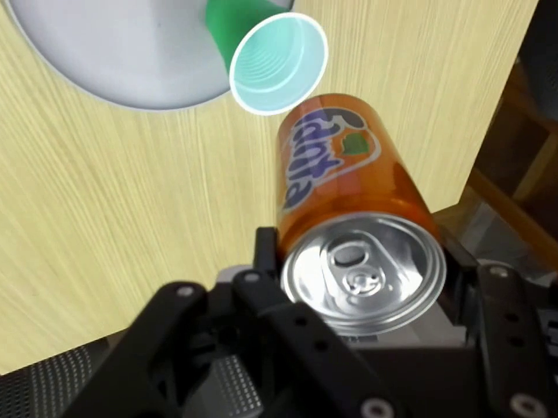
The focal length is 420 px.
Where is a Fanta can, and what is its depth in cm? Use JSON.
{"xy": [358, 245], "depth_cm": 14.0}
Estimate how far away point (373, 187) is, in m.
0.140
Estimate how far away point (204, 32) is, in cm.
43.8
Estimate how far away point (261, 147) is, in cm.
58.3
